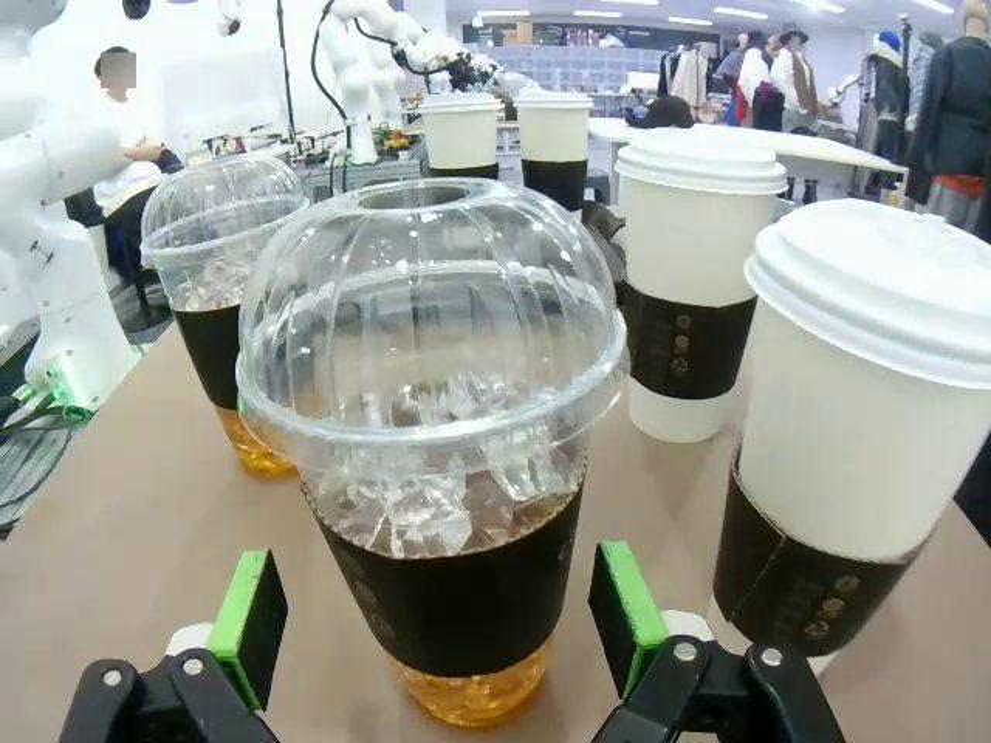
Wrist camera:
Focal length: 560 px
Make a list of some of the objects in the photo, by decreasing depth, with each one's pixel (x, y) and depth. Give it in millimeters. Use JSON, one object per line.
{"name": "white table", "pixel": [824, 160], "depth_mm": 1601}
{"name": "white paper cup", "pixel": [460, 129], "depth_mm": 535}
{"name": "white paper cup", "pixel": [696, 205], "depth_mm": 236}
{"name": "clear plastic cup", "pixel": [205, 228], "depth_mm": 231}
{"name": "white paper cup", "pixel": [870, 403], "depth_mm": 107}
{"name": "clear plastic cup", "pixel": [435, 361], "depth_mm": 97}

